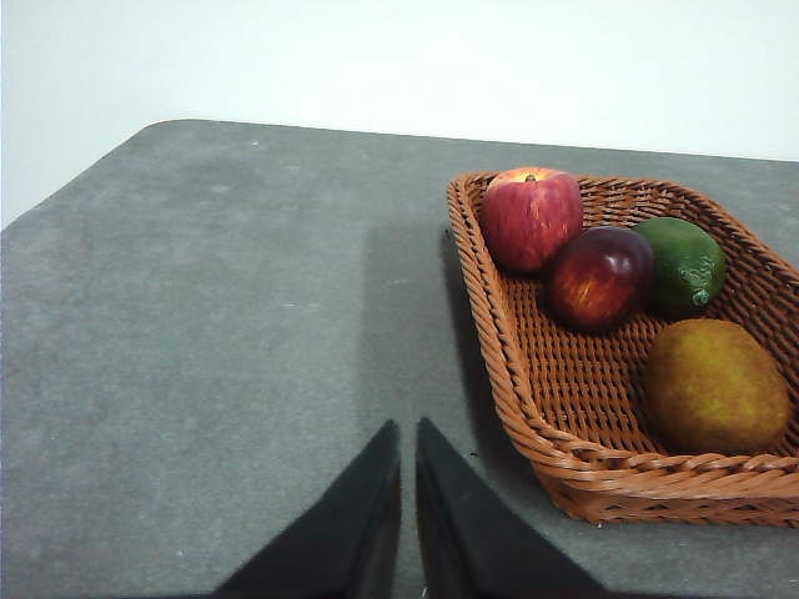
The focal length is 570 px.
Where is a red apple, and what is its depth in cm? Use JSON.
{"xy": [531, 219], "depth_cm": 36.5}
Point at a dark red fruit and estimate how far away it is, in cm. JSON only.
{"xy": [596, 278], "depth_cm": 32.2}
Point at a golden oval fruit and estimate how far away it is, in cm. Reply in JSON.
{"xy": [715, 387], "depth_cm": 24.9}
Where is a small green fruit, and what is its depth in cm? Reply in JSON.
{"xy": [682, 265], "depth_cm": 34.3}
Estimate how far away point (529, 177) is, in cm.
38.0
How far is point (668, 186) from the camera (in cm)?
43.4
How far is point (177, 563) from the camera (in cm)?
21.7
